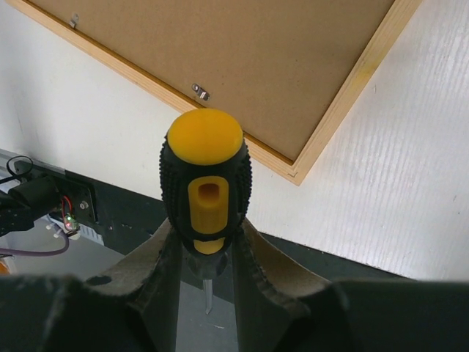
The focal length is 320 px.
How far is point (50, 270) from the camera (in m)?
0.697
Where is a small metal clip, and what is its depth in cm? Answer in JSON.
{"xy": [74, 21], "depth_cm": 37.4}
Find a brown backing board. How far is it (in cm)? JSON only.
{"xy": [272, 81], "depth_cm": 28.4}
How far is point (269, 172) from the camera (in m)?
0.328
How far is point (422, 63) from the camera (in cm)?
22.9
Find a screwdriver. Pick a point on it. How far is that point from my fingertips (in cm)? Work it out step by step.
Where the fingertips would meet: at (208, 216), depth ~ 14.9 cm
Screwdriver: at (205, 169), depth ~ 9.2 cm
Forward = object depth - fingertip depth = 9.2 - 14.9 = -5.7 cm
Right of the fingertips ~ 0.0 cm
Down from the fingertips ~ -2.1 cm
Total distance = sqrt(forward**2 + right**2 + down**2) = sqrt((-5.7)**2 + 0.0**2 + (-2.1)**2) = 6.1 cm
